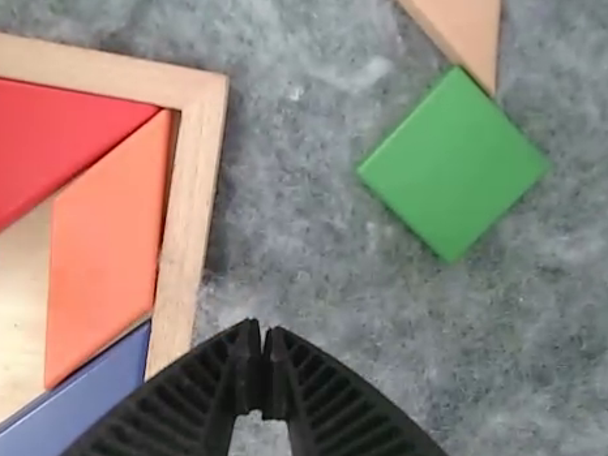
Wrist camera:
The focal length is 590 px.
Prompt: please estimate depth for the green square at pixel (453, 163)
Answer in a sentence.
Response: Looking through the camera, the green square at pixel (453, 163) is about 5.9 inches away.

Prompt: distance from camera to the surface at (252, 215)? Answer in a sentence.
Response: From the viewpoint of this photo, the surface at (252, 215) is 6.1 inches away.

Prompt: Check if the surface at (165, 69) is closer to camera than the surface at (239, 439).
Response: Yes.

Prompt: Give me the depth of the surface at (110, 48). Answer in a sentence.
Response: Measured from the camera, the surface at (110, 48) is 5.8 inches away.

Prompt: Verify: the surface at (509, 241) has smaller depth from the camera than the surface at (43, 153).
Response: No.

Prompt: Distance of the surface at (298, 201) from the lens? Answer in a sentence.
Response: The range from the camera to the surface at (298, 201) is 6.2 inches.

